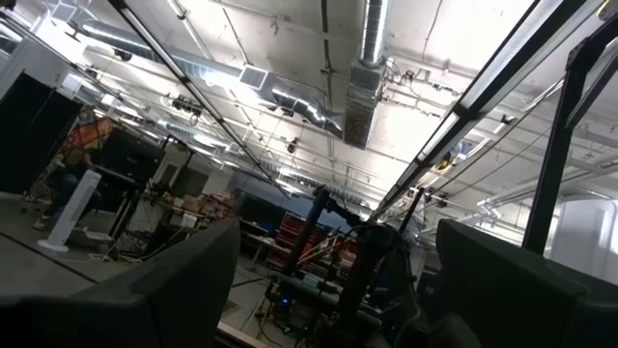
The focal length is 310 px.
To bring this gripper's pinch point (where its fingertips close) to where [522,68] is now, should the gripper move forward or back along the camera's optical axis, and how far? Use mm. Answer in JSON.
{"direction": "forward", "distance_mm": 1515}

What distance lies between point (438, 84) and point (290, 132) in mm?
2609

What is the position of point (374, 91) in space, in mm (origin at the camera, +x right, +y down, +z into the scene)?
(555, -759, 2780)

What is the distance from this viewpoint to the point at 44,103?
4037 millimetres

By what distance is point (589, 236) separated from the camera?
289.8 cm

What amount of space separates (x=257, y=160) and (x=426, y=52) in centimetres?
303.9

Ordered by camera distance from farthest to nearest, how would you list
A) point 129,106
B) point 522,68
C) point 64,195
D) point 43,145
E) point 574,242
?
1. point 129,106
2. point 43,145
3. point 64,195
4. point 574,242
5. point 522,68

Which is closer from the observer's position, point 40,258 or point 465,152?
point 40,258

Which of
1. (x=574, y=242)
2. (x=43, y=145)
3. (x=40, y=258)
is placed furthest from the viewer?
(x=43, y=145)

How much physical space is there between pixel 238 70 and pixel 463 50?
2.39 meters

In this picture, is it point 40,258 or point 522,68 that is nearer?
point 522,68

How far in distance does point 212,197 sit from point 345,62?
2719 millimetres

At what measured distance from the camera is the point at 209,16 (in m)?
3.13

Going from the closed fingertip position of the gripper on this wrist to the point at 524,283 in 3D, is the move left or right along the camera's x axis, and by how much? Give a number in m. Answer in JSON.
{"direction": "right", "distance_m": 0.037}

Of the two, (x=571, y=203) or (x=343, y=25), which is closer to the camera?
(x=343, y=25)

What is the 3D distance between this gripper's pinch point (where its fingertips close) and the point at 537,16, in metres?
1.77

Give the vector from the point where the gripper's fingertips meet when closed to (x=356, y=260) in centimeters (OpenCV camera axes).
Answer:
(9.5, 17.6, 62.1)

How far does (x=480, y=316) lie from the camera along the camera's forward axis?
84 mm

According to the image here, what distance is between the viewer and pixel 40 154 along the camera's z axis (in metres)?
4.02

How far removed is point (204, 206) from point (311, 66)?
249.5 cm

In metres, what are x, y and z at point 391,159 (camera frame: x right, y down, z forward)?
(1.129, -0.239, 4.430)

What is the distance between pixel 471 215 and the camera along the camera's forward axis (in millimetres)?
4419

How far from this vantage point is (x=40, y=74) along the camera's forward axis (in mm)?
3966

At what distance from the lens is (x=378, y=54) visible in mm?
2412

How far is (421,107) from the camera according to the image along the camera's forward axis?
312.4 centimetres

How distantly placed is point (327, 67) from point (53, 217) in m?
3.44

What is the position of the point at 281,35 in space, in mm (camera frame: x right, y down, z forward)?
(-290, -1353, 2983)
